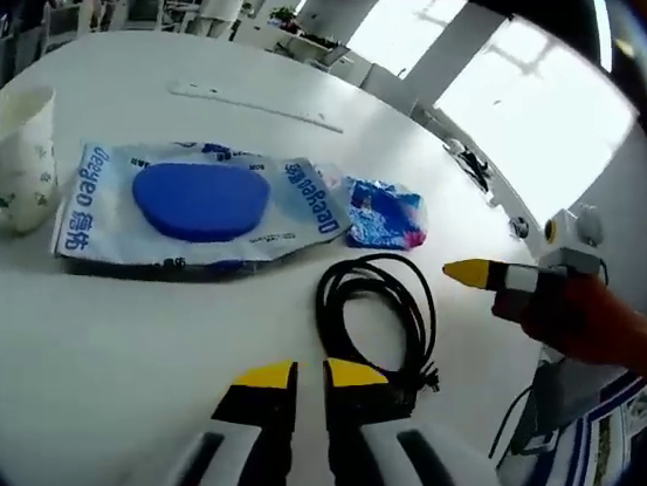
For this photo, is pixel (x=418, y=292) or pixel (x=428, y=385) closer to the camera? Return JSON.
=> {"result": "pixel (x=428, y=385)"}
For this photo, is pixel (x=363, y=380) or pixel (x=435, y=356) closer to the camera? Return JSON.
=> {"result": "pixel (x=363, y=380)"}
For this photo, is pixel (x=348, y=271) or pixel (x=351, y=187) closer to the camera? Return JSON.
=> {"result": "pixel (x=348, y=271)"}
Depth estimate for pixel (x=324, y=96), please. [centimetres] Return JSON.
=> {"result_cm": 52.3}
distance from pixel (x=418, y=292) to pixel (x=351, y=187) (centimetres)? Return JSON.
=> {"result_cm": 12.5}
